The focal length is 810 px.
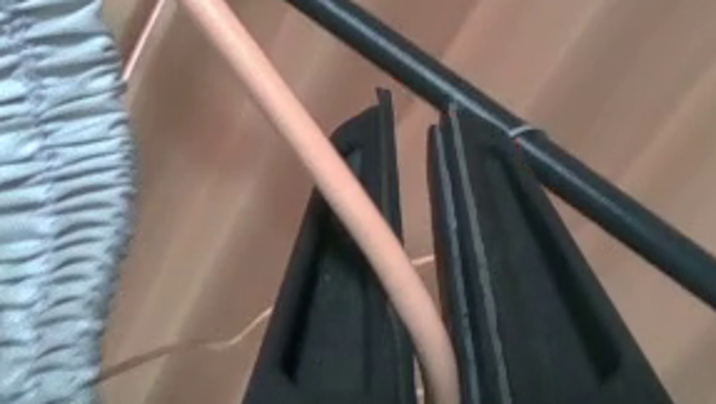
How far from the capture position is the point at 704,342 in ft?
2.21

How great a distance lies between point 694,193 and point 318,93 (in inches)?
12.79

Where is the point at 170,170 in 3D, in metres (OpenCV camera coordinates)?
(-0.188, -0.032, 0.814)

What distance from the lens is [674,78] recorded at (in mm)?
591

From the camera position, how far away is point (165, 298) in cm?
88.8

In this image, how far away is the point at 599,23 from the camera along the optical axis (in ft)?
1.95

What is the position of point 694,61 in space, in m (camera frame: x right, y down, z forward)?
(0.244, -0.102, 0.580)

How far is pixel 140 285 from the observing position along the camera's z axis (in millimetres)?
903

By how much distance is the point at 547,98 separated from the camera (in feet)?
2.09

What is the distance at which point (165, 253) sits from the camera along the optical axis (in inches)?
33.96

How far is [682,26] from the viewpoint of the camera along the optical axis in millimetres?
572

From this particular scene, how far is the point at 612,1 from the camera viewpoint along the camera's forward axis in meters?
0.58

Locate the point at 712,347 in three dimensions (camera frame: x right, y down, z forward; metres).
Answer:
(0.293, 0.121, 0.673)
